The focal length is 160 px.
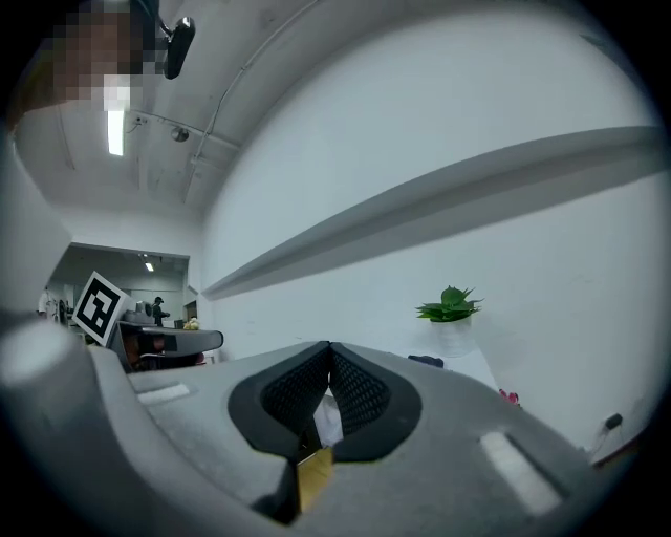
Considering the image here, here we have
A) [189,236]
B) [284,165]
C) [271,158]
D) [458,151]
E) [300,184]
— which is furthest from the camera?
[189,236]

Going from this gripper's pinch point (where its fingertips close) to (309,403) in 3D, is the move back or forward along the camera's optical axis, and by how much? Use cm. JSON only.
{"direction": "back", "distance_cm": 3.2}

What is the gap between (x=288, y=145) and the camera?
0.809 meters

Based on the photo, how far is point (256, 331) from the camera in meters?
1.177

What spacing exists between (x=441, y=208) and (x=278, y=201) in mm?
764

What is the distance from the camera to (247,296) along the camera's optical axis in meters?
1.292

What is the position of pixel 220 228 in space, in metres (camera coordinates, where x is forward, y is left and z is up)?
(1.537, 1.286, 0.432)

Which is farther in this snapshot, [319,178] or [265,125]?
[265,125]

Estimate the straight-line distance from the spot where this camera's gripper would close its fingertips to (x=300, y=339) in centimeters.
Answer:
84.0

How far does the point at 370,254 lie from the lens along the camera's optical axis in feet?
2.039

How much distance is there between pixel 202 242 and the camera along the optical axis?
2.329 m

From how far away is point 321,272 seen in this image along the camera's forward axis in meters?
0.776

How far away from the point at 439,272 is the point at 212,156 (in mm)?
2840

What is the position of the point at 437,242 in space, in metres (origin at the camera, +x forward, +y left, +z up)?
(0.472, -0.344, 0.079)

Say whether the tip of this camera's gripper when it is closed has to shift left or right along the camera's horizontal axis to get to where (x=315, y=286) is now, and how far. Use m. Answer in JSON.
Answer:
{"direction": "left", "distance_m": 0.093}

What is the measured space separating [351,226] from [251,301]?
42.75 inches

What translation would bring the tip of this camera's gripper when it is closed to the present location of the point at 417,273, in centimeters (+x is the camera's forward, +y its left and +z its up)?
(40.0, -29.2, 3.0)

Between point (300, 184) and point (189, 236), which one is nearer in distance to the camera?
point (300, 184)

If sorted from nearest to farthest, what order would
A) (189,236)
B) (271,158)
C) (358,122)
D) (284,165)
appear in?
(358,122)
(284,165)
(271,158)
(189,236)

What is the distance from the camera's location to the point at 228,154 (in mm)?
1677

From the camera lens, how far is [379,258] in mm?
599

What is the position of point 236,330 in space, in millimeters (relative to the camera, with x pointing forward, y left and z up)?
(1479, 1058, -696)

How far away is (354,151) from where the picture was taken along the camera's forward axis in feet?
1.684

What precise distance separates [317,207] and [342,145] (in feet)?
0.921

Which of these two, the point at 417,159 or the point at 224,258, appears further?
the point at 224,258

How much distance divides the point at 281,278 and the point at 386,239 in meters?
0.688

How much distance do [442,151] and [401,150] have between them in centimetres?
12.8
